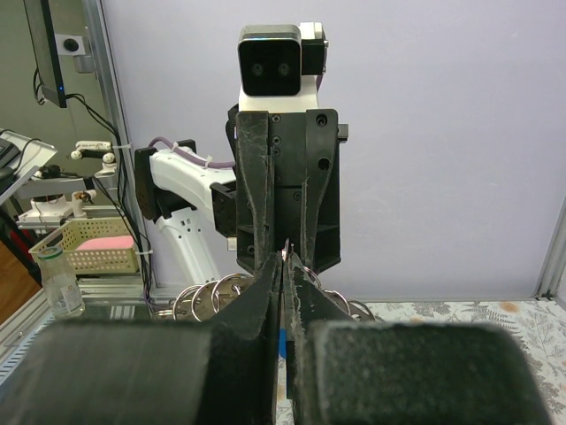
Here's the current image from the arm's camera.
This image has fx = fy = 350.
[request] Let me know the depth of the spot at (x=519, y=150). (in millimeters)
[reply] 753
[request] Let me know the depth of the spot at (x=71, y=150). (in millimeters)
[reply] 2095
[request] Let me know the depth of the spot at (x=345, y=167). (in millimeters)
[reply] 778
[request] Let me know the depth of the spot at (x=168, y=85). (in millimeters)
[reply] 714
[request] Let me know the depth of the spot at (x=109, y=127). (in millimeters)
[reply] 727
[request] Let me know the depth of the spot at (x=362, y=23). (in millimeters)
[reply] 662
